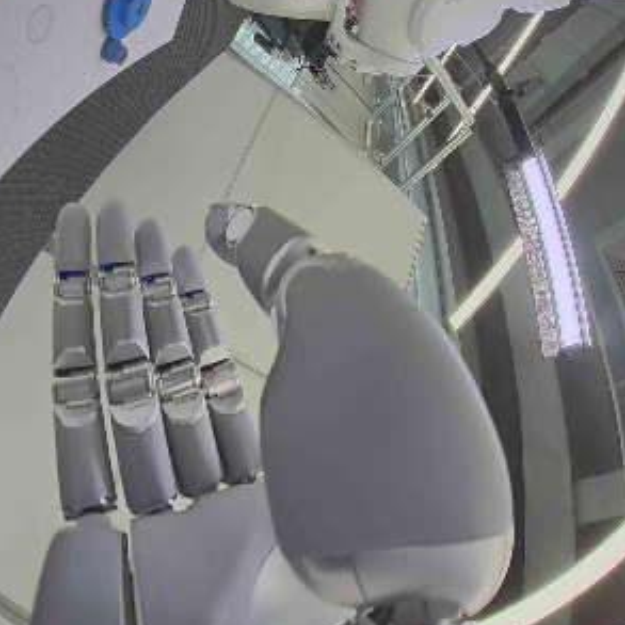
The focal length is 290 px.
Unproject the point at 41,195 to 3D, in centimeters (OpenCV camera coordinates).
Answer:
(-27.9, -10.1, 20.6)

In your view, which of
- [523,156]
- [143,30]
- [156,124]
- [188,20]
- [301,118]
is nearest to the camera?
[143,30]

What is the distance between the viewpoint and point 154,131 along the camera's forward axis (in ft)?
3.42

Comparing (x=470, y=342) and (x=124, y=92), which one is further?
(x=470, y=342)

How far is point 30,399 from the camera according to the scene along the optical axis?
64.4 centimetres

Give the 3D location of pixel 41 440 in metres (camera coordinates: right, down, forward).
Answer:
(-0.916, 0.360, 0.672)

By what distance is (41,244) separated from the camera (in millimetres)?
247

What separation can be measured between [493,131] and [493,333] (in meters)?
1.71

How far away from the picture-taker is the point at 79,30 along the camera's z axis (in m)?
0.14

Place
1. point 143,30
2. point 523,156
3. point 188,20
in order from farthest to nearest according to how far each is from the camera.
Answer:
point 523,156, point 188,20, point 143,30

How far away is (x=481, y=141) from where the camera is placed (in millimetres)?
2684

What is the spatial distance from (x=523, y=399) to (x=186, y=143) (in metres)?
2.58

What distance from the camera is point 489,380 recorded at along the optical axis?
7.338 ft

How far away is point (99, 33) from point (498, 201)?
120.06 inches

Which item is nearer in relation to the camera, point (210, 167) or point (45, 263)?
point (45, 263)

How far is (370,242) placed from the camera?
5.063ft

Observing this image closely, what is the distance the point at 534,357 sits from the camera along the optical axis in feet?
6.13

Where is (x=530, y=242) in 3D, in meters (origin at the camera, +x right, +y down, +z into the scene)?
(0.487, -0.123, 0.541)

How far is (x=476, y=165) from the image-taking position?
8.903 ft

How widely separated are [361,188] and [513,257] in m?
0.96

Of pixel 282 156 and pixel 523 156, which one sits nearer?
pixel 523 156

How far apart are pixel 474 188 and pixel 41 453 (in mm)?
3648

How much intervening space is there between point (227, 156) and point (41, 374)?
104.1 centimetres
